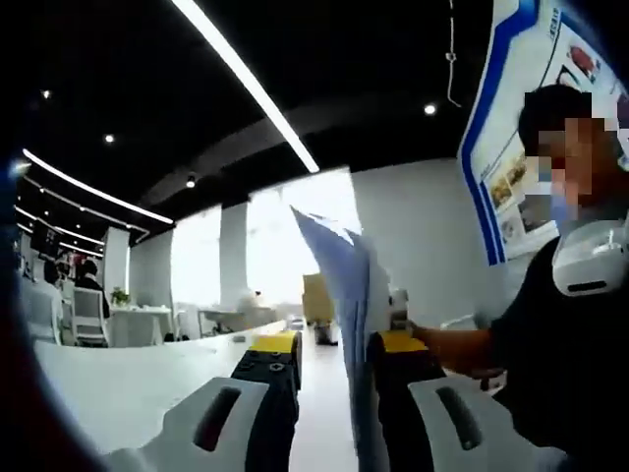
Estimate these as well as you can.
By my estimate, the point at x=480, y=218 is 2.02 m from the camera.
From the lens, the point at x=479, y=201 is about 1.98 m away.
The distance from the point at x=475, y=232 to the point at x=480, y=218 is 0.22 m.
The point at x=302, y=269 is more remote from the camera than the point at x=327, y=96 by 0.70 m.
Relative to the camera, the point at x=314, y=308 sits at a depth of 1.64 m.
Of the point at x=176, y=296 and the point at x=475, y=232, the one in front from the camera's view is the point at x=475, y=232.
The vector from the point at x=314, y=308 to the point at x=479, y=201 has a length of 2.16 m.
